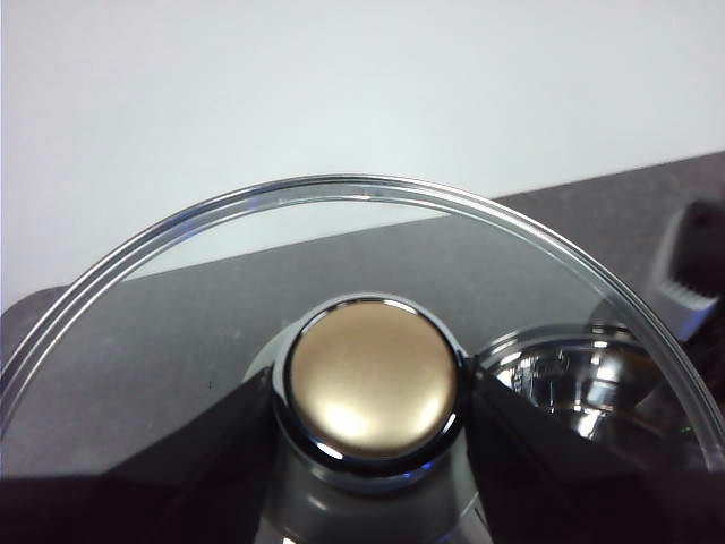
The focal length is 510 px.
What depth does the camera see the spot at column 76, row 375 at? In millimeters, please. 672 mm.
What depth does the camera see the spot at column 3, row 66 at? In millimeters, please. 658 mm.
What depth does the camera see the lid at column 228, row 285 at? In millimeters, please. 791 mm.
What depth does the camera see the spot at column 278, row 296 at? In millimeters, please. 754 mm.
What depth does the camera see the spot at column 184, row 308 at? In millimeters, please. 757 mm.
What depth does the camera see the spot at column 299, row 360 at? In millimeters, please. 105 mm.
